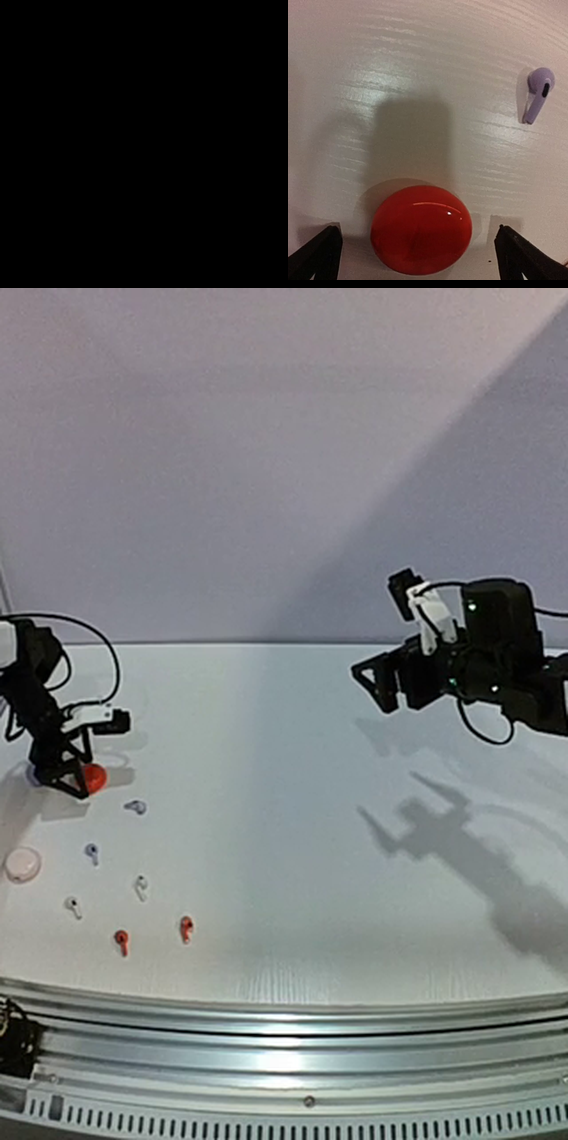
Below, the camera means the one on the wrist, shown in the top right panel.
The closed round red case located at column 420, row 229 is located 1.7 cm from the end effector's fingertips.
